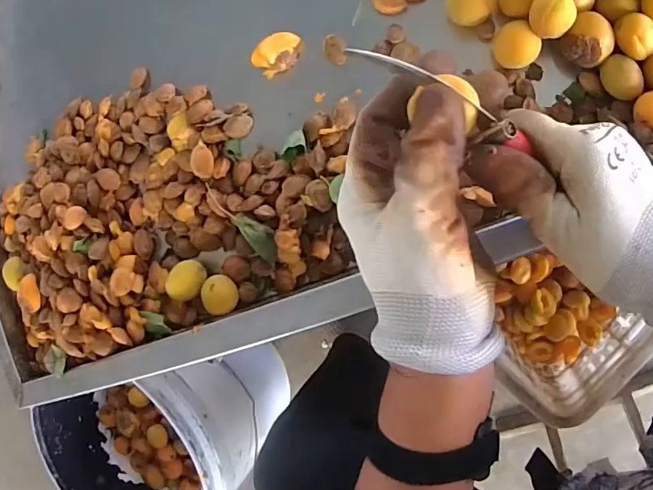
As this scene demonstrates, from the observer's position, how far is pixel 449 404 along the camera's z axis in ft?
0.73

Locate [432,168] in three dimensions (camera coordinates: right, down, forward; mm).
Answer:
(45, -32, 205)

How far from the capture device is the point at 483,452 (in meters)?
0.26

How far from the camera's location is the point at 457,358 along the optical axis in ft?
0.69

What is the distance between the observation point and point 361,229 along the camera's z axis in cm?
23.2

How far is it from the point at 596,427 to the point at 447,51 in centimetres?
72.0

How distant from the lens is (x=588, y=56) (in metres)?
0.30

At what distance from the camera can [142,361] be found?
1.309ft

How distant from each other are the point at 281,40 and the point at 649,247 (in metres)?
0.32

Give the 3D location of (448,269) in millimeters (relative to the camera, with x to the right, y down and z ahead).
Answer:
(52, 11, 205)

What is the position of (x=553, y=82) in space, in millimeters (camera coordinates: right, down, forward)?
(172, -127, 338)

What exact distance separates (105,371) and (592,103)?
0.48m

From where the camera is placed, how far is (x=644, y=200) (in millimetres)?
190

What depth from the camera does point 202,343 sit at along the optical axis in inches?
14.95

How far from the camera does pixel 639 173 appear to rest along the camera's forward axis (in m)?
0.19
